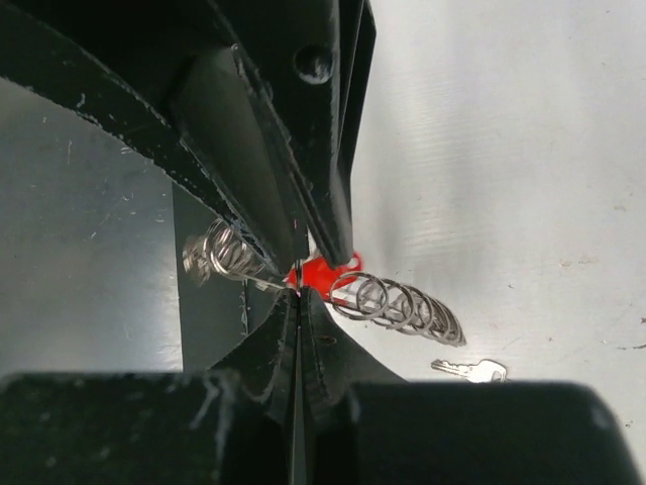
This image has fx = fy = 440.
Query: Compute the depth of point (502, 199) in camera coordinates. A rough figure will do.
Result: 33 cm
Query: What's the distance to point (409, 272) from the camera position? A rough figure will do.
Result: 35 cm
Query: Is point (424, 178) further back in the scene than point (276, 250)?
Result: yes
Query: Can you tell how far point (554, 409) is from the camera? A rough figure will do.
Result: 3 cm
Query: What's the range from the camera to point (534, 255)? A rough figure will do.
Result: 33 cm
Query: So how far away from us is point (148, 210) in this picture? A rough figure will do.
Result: 41 cm
